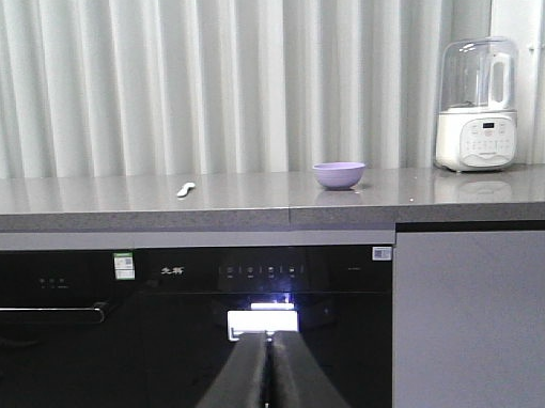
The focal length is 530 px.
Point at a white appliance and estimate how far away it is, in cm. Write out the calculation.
Location: (477, 118)
Opposite edges: (475, 170), (479, 39)
Span in the image = √((479 - 475)² + (170 - 39)²) = 131 px
Real span ≈ 36.4 cm
Depth = focal length × real span / span in the image = 530 × 36.4 / 131 = 147.3 cm
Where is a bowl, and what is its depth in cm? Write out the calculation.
Location: (337, 174)
Opposite edges: (315, 176), (361, 176)
Span in the image = 361 - 315 = 46 px
Real span ≈ 11.3 cm
Depth = focal length × real span / span in the image = 530 × 11.3 / 46 = 130.2 cm
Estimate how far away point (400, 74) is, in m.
1.654
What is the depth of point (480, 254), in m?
1.132
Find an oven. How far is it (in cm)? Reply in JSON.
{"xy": [73, 356], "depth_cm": 130.9}
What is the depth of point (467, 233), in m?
1.122
